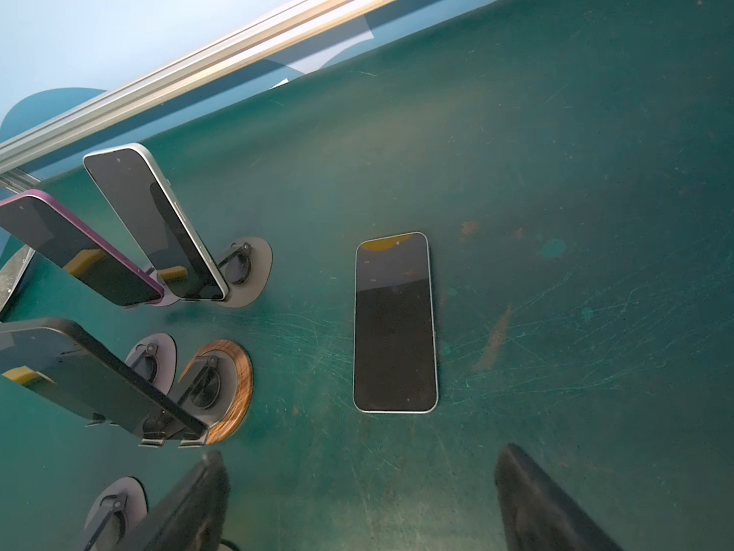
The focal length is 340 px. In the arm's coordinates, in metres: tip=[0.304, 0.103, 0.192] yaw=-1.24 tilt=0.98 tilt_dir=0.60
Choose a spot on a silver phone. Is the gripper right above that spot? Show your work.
Silver phone: pixel (393, 325)
Going straight down, the gripper lands at: (442, 455)
Offset right in the picture ≈ -0.030 m
Offset up in the picture ≈ 0.095 m
Picture right, in the arm's axes = (cos(yaw), sin(yaw)) = (cos(-1.24), sin(-1.24)) = (0.325, -0.946)
Picture up, in the arm's axes = (-sin(yaw), cos(yaw)) = (0.946, 0.325)
Move = offset right × picture right + offset up × picture up = -0.030 × (0.325, -0.946) + 0.095 × (0.946, 0.325) = (0.080, 0.059) m
New position = tip + move = (0.304, 0.103) + (0.080, 0.059) = (0.384, 0.162) m
Length of the move = √(0.080² + 0.059²) = 0.099 m
Lined up (within 0.02 m)? 0.099 ≥ 0.02, so no
